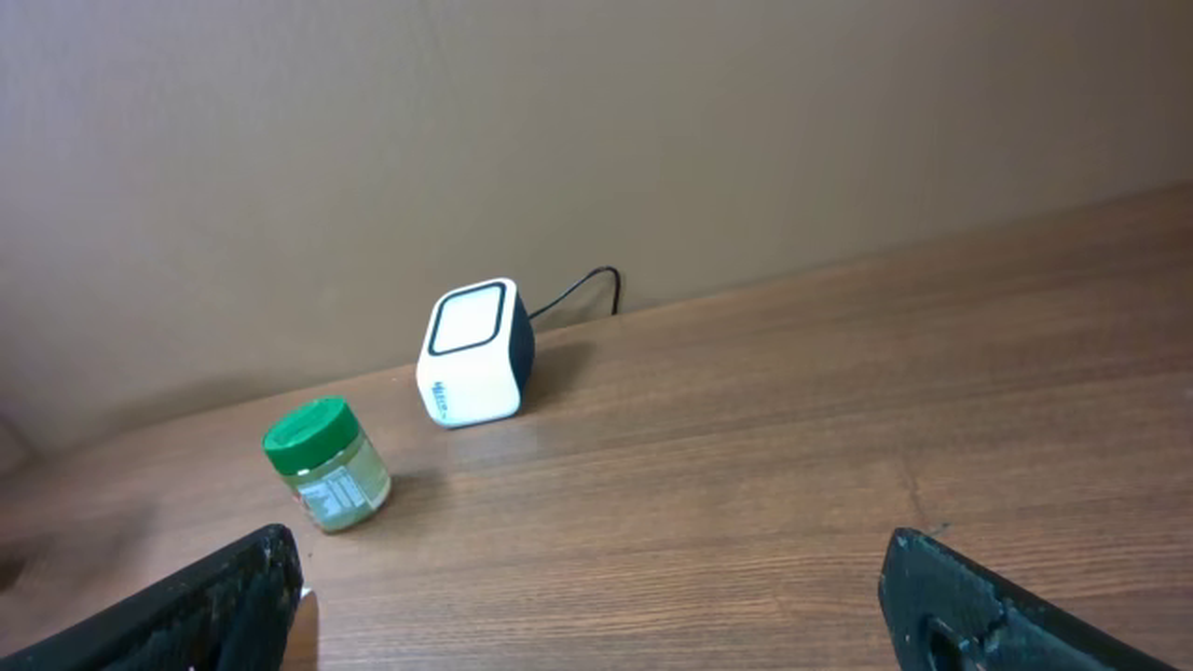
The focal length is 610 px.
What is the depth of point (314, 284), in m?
0.70
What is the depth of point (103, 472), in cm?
73.2
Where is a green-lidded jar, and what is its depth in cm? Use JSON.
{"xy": [321, 453], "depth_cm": 42.8}
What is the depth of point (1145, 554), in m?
0.25
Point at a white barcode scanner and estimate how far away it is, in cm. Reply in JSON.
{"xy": [478, 343], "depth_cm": 52.3}
